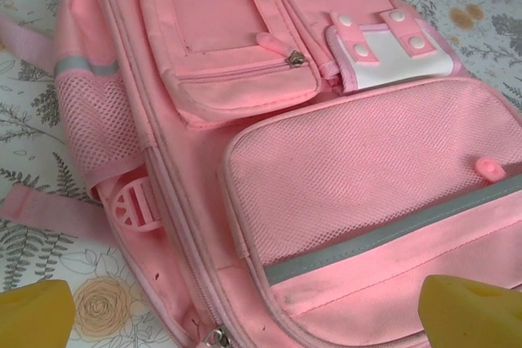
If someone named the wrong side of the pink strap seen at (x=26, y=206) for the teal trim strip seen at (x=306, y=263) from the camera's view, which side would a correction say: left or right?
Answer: right
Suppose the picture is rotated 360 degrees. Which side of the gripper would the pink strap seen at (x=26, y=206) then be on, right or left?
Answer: left
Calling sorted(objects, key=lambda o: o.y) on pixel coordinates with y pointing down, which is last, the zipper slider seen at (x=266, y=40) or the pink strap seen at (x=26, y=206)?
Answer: the pink strap
